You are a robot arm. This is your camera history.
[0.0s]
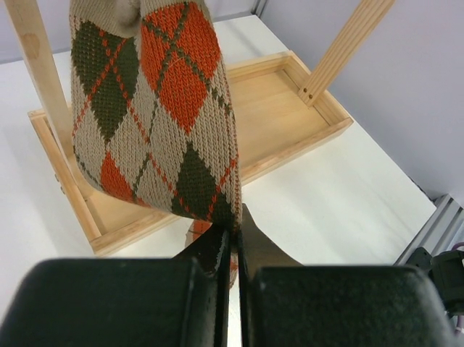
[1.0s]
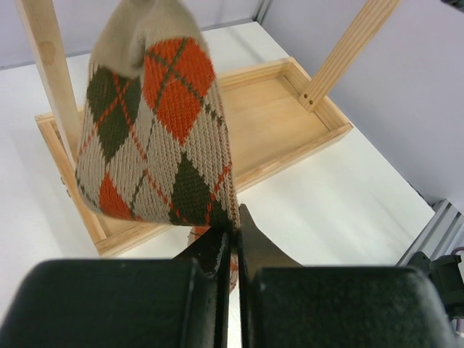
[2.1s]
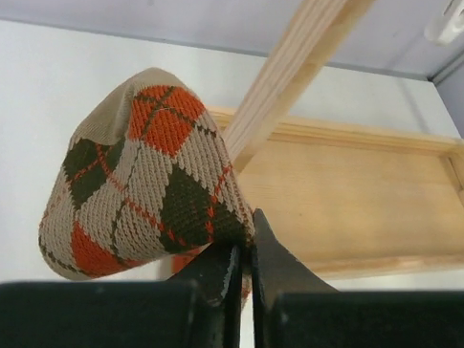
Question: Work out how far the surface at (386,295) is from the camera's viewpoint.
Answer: Around 0.034 m.

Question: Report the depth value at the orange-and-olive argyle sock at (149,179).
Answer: Around 0.116 m.

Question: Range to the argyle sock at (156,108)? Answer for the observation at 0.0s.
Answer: Around 0.103 m.

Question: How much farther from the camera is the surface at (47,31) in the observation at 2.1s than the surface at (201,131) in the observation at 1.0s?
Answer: 0.446 m.

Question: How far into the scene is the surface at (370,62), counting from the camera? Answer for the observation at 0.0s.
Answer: Around 0.690 m.

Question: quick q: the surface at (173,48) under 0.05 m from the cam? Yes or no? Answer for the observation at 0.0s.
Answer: No.

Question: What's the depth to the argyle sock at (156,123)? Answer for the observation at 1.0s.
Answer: Around 0.105 m.

